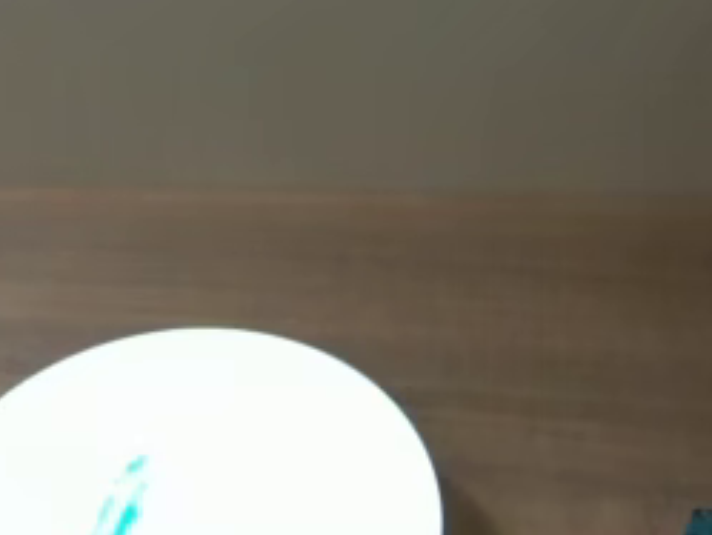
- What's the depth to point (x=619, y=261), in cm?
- 54.4 cm
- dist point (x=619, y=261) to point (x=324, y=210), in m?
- 0.182 m
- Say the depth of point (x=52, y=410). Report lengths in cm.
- 36.7 cm
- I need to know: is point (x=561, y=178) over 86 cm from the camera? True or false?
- False
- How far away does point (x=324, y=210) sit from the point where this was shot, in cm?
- 60.9 cm
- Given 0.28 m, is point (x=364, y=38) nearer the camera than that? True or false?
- False
